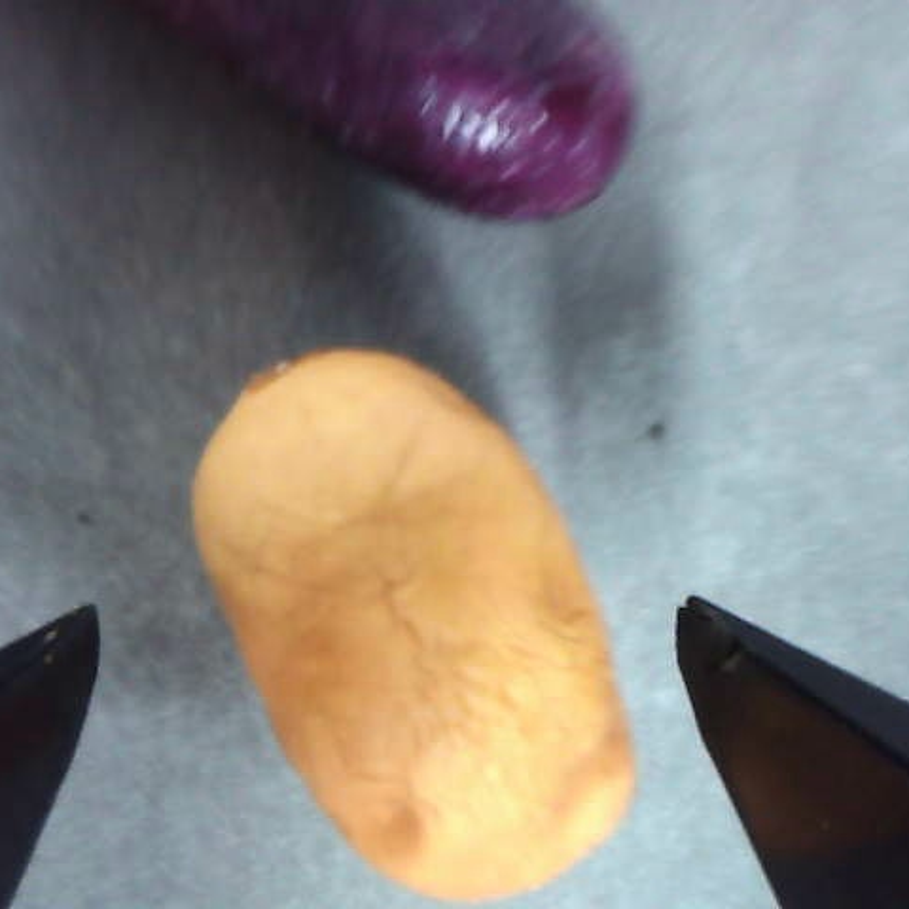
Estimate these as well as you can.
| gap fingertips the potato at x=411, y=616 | 0.6 in |
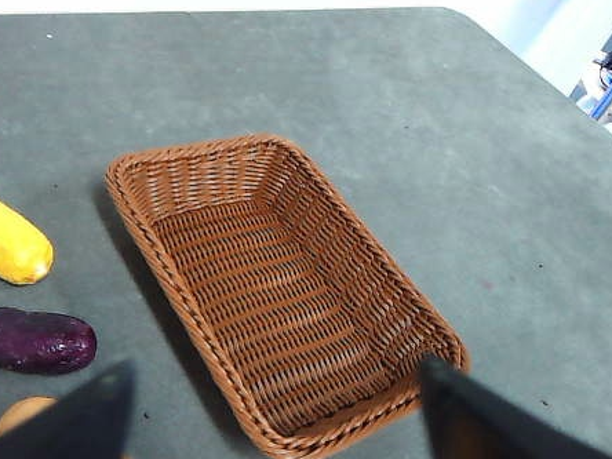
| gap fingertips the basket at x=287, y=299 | 16.2 in |
